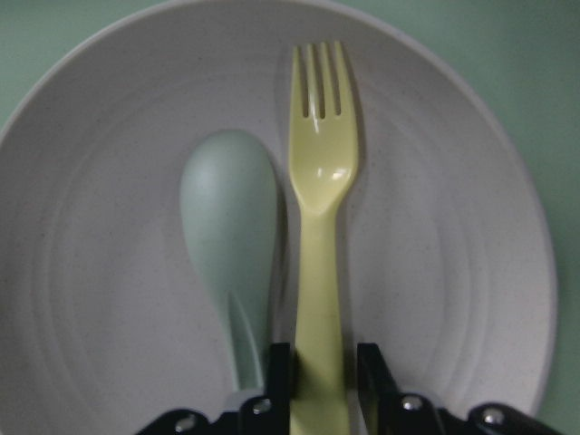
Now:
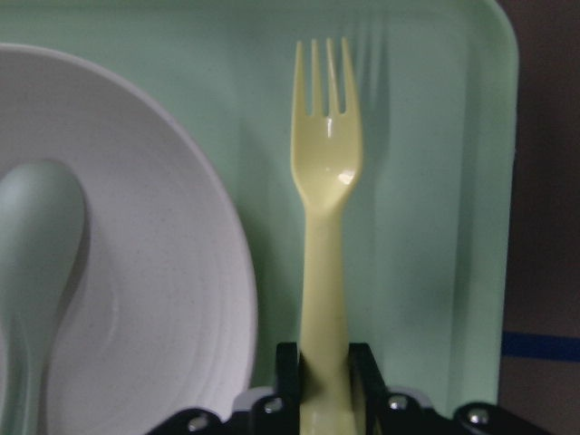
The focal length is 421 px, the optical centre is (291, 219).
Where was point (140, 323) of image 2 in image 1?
[375, 291]
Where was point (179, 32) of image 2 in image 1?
out of view
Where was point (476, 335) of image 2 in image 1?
out of view
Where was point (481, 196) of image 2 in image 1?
out of view
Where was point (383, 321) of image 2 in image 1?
out of view
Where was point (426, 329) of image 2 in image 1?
out of view
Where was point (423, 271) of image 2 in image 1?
out of view
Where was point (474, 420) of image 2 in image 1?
on the gripper
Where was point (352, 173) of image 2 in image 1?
moved
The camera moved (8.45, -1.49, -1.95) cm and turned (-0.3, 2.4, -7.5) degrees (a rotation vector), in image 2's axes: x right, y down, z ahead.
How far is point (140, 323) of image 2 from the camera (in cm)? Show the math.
Match in image 1: (375, 291)
Lens distortion: small
Without the rotation = (375, 291) rotated by (0.3, -2.4, 7.5) degrees = (347, 297)
Parallax in x = 347 - 140 = 207 px
Pixels from centre = 347 - 291 = 56 px
Depth = (focal length × move right - pixels from centre × move ahead) / parallax = (421 × 8.45 - 56 × (-1.95)) / 207 = (3557.45 - (-109.2)) / 207 = 3666.65 / 207 = 17.7 cm
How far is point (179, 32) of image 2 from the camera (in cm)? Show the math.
Match in image 1: out of view, so can't triangulate
Depth ≈ 17.8 cm
